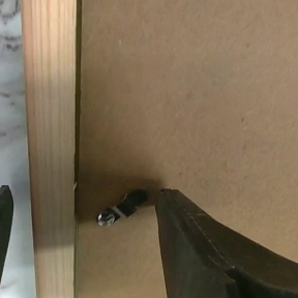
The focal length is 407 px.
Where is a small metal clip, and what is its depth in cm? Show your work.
Position in the image: (120, 208)
Edges: (100, 224), (147, 192)
Apparent size = sqrt((147 - 100)^2 + (224 - 192)^2) = 57 px
Actual size ≈ 2.3 cm
Depth = focal length * actual size / apparent size = 407 * 2.3 / 57 = 16.4 cm
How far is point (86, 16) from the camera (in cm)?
13.0
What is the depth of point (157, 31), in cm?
13.6
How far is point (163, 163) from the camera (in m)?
0.161
